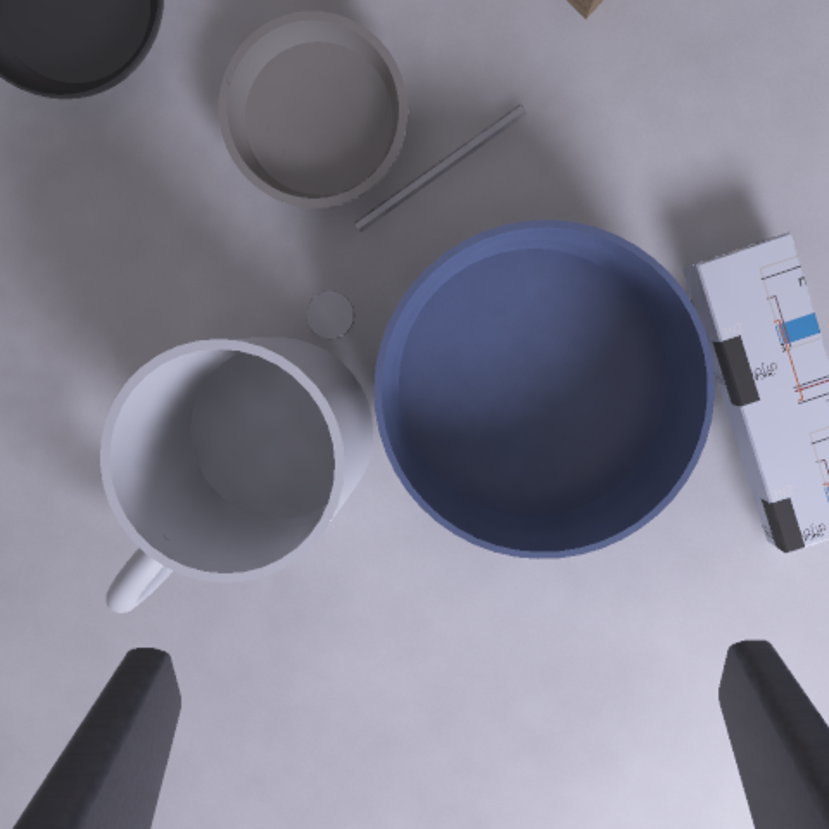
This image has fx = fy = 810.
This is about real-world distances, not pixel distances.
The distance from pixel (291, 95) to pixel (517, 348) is 12.9 centimetres.
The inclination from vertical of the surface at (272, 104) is 90°.
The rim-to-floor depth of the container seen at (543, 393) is 4.5 centimetres.
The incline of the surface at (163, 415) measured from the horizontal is 90°.
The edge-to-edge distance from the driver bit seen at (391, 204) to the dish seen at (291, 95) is 0.7 centimetres.
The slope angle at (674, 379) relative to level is 82°.
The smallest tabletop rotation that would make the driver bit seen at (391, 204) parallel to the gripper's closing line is 34°.
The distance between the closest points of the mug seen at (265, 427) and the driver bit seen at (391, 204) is 4.7 centimetres.
